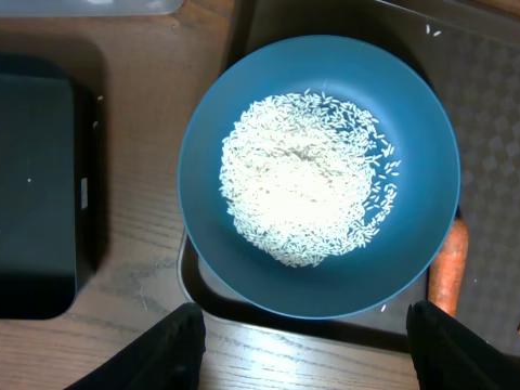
How should the gripper move laterally to back off from the carrot: to the right or to the left?
left
Which way in the frame, right or left, does the blue bowl @ (337, 65) need to be nudged to align with the gripper?
left
Considering only up and down in the image, which one takes the gripper toward the blue bowl @ (337, 65)?
up
If we drive the gripper forward 0.098m, do the fingertips stop short of the point where they'd be even with the blue bowl @ (337, 65)? Reply YES or NO.
YES
Would the fingertips move past the carrot with the gripper advancing 0.4m? Reply YES or NO.
YES
Which direction in the image, down or up, should the carrot be moved toward the blue bowl @ (337, 65)?
up
